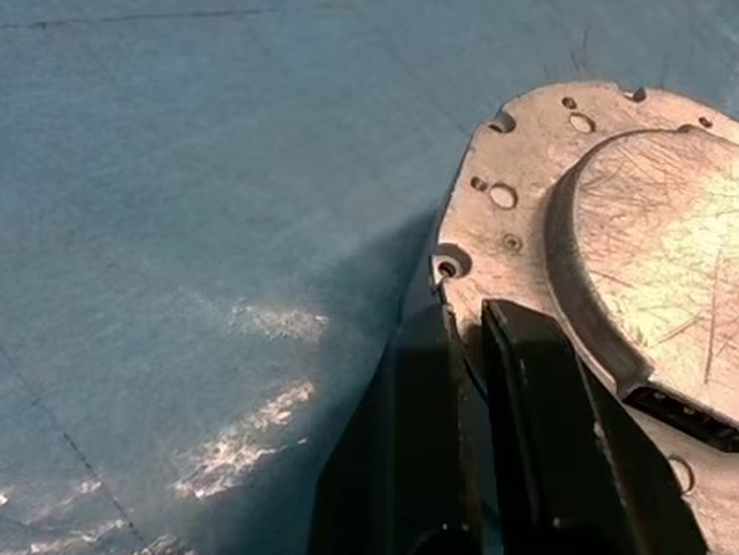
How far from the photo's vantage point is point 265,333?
137 millimetres

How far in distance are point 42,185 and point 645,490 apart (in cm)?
11.3

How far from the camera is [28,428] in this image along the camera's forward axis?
113 millimetres

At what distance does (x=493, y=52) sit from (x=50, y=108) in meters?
0.122

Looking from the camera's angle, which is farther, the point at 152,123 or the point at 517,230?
the point at 152,123

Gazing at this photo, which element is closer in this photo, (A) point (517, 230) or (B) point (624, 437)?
(B) point (624, 437)

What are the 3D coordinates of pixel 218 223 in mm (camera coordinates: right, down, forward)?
(-30, -11, 144)

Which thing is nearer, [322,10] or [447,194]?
[447,194]

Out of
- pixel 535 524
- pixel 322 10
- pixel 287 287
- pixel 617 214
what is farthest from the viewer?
pixel 322 10

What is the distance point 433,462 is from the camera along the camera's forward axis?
0.226 ft

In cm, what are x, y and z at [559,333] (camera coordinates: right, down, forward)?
(2.3, 0.7, 8.8)

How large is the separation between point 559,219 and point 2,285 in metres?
0.091

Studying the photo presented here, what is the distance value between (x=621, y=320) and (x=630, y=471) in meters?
0.036

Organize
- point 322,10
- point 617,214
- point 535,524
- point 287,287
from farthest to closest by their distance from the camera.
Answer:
point 322,10 > point 287,287 > point 617,214 > point 535,524

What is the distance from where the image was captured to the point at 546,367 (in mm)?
80

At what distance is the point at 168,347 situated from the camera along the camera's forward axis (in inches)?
5.04

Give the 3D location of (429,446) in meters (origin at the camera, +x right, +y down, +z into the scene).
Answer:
(0.006, 0.016, 0.071)

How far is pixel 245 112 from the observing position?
0.521 feet

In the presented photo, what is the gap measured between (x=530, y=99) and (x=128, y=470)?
95mm

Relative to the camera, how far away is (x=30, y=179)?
13.2 centimetres

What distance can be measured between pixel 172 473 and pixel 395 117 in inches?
3.88

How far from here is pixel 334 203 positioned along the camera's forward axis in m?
0.156

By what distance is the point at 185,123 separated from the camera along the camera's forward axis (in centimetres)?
15.1
